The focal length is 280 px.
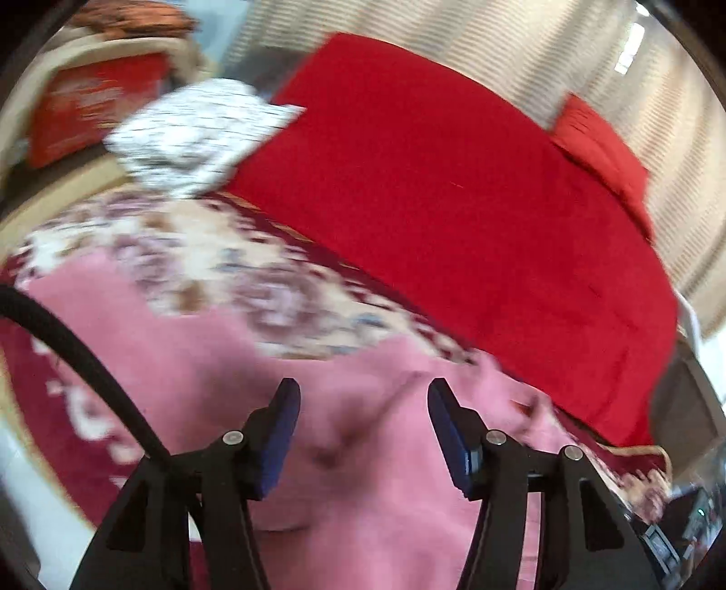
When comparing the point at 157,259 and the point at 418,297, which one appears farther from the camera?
the point at 418,297

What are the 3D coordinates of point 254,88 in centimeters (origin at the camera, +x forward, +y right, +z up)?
(56.0, -30.7, 63.9)

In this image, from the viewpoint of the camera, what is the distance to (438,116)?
1.500 ft

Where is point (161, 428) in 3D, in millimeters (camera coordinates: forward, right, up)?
(137, -133, -77)

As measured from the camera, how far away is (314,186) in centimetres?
46.4

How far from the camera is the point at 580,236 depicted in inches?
17.99

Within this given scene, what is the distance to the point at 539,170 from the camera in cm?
45.5

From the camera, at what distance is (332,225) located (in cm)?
46.4

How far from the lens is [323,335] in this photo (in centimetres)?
30.3

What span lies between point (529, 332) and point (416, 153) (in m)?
0.411

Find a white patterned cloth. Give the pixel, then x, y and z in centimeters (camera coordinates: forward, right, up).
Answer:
(191, 136), at (31.9, -27.5, 28.3)

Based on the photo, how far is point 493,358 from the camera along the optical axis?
1.559 ft

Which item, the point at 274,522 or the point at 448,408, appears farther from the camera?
the point at 274,522

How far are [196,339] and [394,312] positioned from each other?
264mm

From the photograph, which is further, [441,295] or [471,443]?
[441,295]

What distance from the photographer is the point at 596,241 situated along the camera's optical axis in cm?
45.1

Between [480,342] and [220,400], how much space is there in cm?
44.0

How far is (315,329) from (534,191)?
0.515 metres
